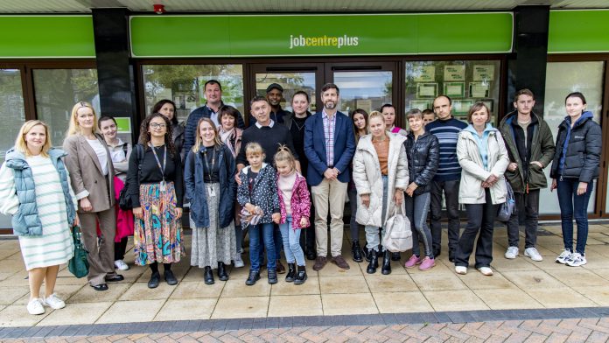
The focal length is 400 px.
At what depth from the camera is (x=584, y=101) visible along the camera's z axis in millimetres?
4555

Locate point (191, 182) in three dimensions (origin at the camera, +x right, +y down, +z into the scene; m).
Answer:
(-1.20, 0.12, 4.26)

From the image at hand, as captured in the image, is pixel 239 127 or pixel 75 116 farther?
pixel 239 127

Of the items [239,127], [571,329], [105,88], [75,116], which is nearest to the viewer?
[571,329]

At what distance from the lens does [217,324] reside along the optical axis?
3.50 meters

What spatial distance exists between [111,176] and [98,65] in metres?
2.61

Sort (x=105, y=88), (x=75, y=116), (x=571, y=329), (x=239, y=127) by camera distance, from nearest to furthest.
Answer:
1. (x=571, y=329)
2. (x=75, y=116)
3. (x=239, y=127)
4. (x=105, y=88)

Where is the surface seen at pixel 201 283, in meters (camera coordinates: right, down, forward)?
(-1.13, 1.23, 4.45)

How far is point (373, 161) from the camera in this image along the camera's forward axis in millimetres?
4484

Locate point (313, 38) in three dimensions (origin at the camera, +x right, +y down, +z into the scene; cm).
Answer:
(14, -207, 627)

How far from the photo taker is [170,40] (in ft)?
20.3

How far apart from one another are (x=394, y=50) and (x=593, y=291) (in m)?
4.16

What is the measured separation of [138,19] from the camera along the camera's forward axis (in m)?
6.14

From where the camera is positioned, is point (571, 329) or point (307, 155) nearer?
point (571, 329)

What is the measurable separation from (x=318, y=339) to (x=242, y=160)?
2168mm

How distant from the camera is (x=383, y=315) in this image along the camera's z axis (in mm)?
3602

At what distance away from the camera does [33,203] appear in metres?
3.54

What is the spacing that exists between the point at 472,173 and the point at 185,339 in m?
3.25

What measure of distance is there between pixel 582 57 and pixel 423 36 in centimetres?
263

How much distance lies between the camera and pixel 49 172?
367 centimetres

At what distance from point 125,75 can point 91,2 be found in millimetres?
1065

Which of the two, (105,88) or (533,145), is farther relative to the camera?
(105,88)

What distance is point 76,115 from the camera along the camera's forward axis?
4098 millimetres
